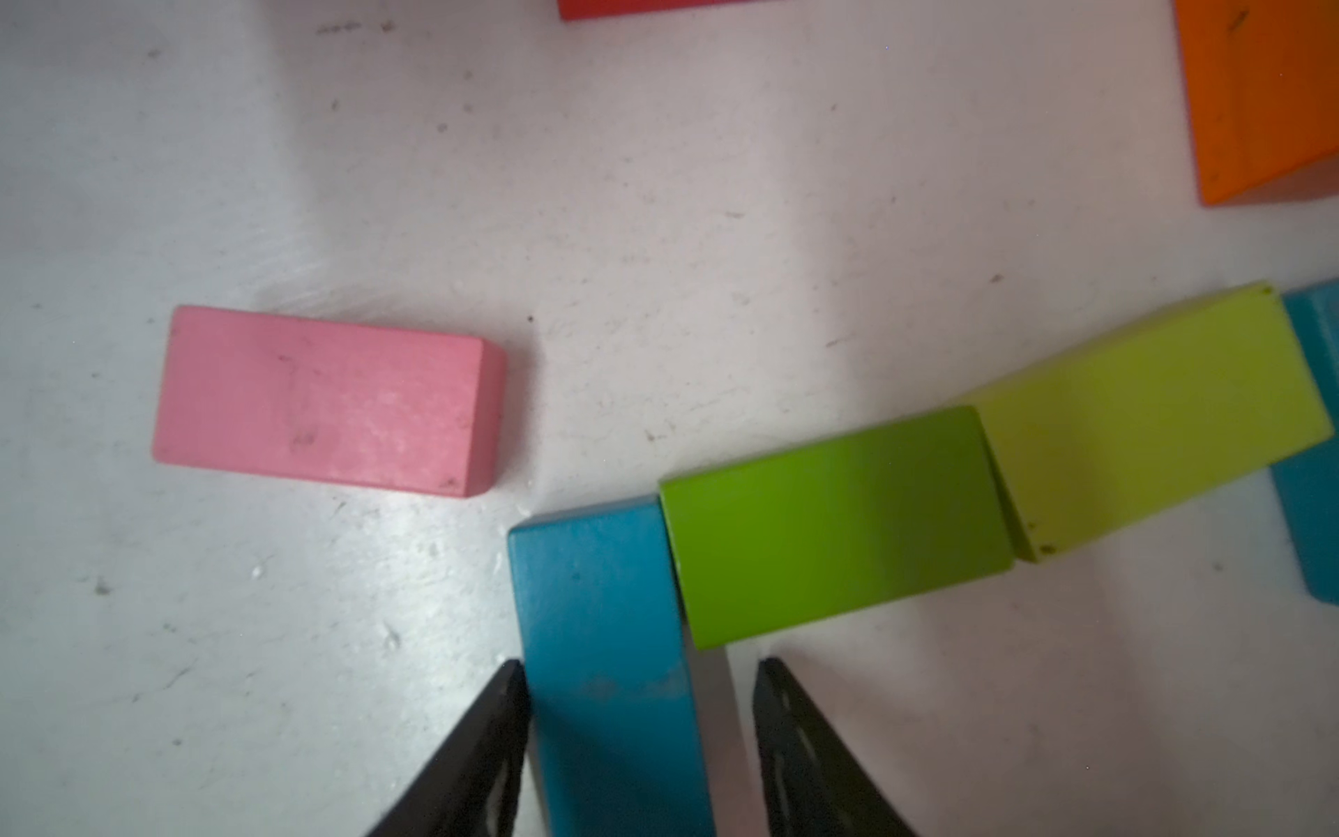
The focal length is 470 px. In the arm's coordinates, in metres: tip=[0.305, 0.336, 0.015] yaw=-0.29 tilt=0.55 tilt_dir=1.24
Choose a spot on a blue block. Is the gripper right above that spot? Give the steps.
Blue block: at (593, 573)
Going straight down, the gripper lands at: (650, 684)
Gap right in the image ≈ -0.011 m
Gap up in the image ≈ 0.024 m
Image right, in the arm's axes = (cos(yaw), sin(yaw)) = (cos(-0.29), sin(-0.29)) = (0.958, -0.286)
Image up, in the arm's axes = (-sin(yaw), cos(yaw)) = (0.286, 0.958)
Move = gap right * image right + gap up * image up = -0.011 * (0.958, -0.286) + 0.024 * (0.286, 0.958) = (-0.004, 0.026) m
Goal = tip + move = (0.305, 0.336) + (-0.004, 0.026) = (0.301, 0.362) m
Distance to move = sqrt((-0.004)^2 + 0.026^2) = 0.026 m
Lined up (within 0.02 m)? 0.026 >= 0.02, so no
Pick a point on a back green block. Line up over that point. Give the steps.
Back green block: at (844, 524)
Going straight down, the gripper lands at: (650, 684)
Gap right in the image ≈ 0.034 m
Gap up in the image ≈ 0.032 m
Image right, in the arm's axes = (cos(yaw), sin(yaw)) = (cos(-0.29), sin(-0.29)) = (0.958, -0.286)
Image up, in the arm's axes = (-sin(yaw), cos(yaw)) = (0.286, 0.958)
Move = gap right * image right + gap up * image up = 0.034 * (0.958, -0.286) + 0.032 * (0.286, 0.958) = (0.042, 0.021) m
Goal = tip + move = (0.305, 0.336) + (0.042, 0.021) = (0.347, 0.357) m
Distance to move = sqrt(0.042^2 + 0.021^2) = 0.047 m
Lined up before the move (within 0.02 m)? 0.047 >= 0.02, so no
